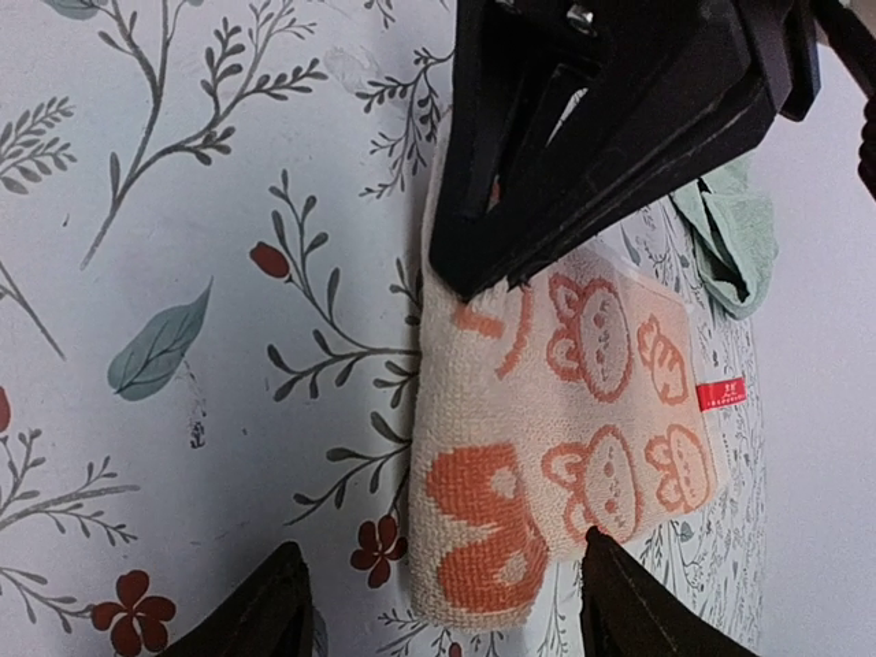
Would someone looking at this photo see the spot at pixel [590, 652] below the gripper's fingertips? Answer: Yes.
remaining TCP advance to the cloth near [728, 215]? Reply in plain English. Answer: Ignoring sideways offset, the cloth near [728, 215] is ahead of the fingertips along the tool axis by 29.8 centimeters.
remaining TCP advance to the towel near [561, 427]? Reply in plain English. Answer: Ignoring sideways offset, the towel near [561, 427] is ahead of the fingertips along the tool axis by 6.0 centimeters.
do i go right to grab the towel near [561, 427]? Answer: Yes
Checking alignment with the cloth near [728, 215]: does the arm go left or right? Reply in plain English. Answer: To line up with the cloth near [728, 215], the gripper must shift right.
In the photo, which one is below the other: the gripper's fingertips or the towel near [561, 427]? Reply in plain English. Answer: In the photo, the gripper's fingertips are below the towel near [561, 427].
